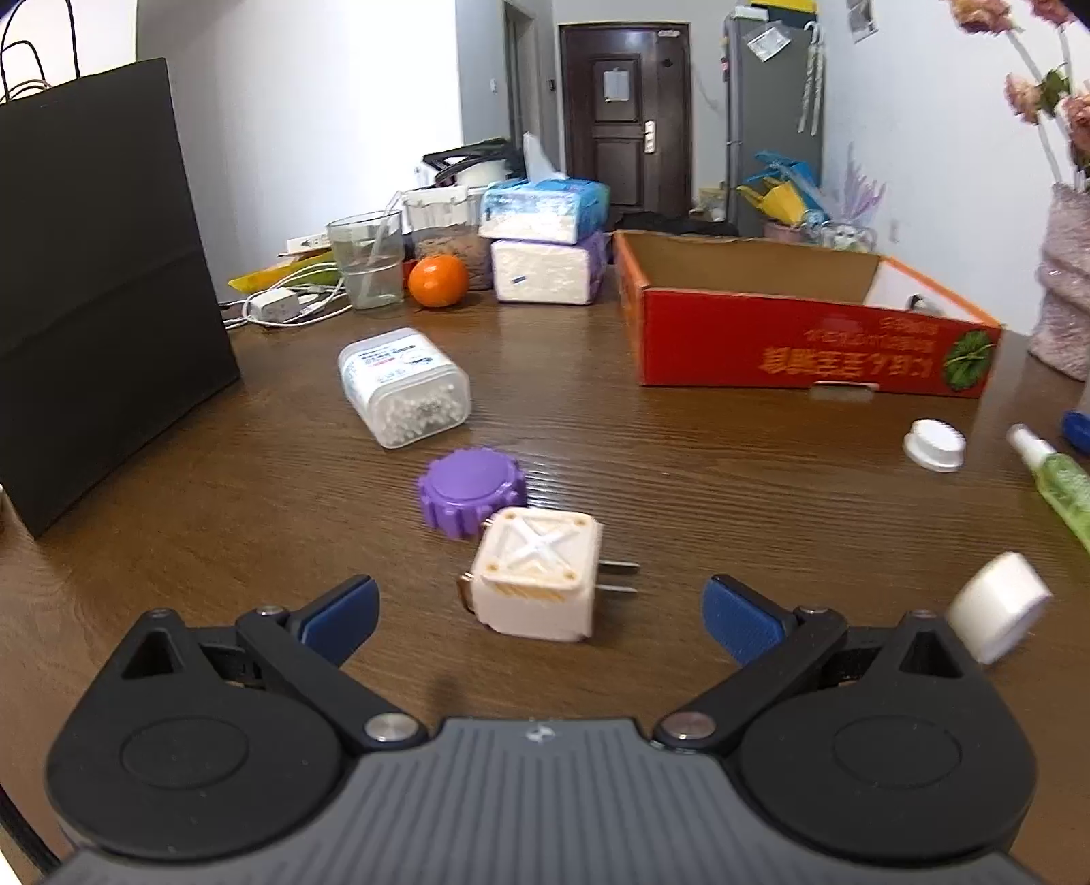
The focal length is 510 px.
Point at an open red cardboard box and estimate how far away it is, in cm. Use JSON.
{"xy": [804, 341], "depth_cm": 31.6}
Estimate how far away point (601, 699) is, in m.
0.164
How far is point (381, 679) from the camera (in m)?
0.173
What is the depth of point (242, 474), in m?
0.288
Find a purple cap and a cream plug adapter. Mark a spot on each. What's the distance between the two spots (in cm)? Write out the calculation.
Purple cap: at (471, 491), depth ≈ 23.5 cm
Cream plug adapter: at (535, 583), depth ≈ 17.1 cm
Difference across the image ≈ 4.1 cm
Depth difference = 23.5 − 17.1 = 6.4 cm
Straight-line distance = √(difference across the image² + depth difference²) = √(4.1² + 6.4²) = 7.6 cm
